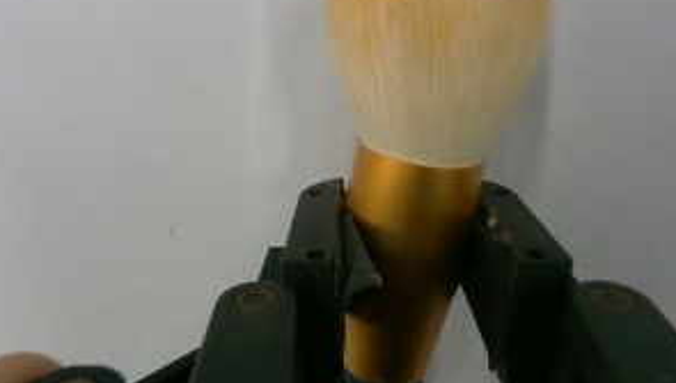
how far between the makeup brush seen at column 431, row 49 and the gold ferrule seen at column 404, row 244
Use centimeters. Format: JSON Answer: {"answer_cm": 3.3}
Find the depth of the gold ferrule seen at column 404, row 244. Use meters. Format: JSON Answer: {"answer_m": 0.084}
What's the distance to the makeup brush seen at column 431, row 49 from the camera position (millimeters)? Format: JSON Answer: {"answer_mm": 67}
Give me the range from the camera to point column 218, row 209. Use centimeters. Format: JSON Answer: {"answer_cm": 12.9}
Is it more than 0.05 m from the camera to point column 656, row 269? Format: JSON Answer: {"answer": true}
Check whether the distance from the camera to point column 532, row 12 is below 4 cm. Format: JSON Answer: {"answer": false}
